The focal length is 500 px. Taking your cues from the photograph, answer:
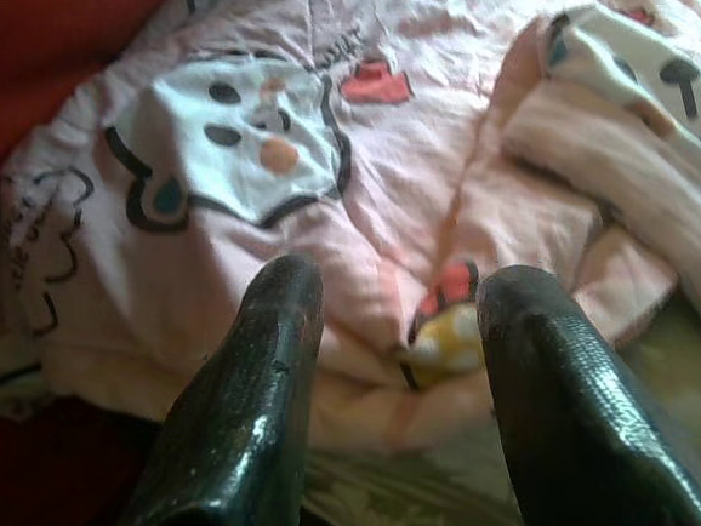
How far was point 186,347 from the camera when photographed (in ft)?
0.868

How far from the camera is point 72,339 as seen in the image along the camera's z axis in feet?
1.000

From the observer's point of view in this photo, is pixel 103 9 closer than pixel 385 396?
No

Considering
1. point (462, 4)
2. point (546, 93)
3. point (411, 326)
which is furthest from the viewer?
point (462, 4)

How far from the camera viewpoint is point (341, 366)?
0.237 metres

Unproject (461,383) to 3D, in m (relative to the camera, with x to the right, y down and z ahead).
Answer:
(0.052, 0.056, 0.225)

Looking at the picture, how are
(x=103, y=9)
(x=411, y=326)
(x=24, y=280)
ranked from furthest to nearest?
(x=103, y=9)
(x=24, y=280)
(x=411, y=326)

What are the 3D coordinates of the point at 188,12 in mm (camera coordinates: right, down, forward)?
(-172, -266, 520)

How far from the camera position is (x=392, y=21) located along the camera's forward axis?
1.459 ft

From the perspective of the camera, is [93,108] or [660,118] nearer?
[660,118]

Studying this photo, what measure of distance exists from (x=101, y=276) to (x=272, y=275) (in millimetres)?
234

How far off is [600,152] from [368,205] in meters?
0.134

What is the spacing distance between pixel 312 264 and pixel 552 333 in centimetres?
5.1

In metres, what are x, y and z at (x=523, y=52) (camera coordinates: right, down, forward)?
(0.125, -0.152, 0.346)

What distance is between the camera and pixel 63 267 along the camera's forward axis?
0.305m

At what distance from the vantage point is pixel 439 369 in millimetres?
223

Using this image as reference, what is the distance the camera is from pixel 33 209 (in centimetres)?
32.9

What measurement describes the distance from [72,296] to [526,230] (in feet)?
0.883

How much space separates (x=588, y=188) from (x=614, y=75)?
0.066 metres

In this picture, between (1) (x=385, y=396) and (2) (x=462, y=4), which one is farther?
(2) (x=462, y=4)

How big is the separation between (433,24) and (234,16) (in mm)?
195

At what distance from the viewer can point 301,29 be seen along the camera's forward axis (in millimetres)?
420

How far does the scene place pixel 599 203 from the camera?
10.13 inches
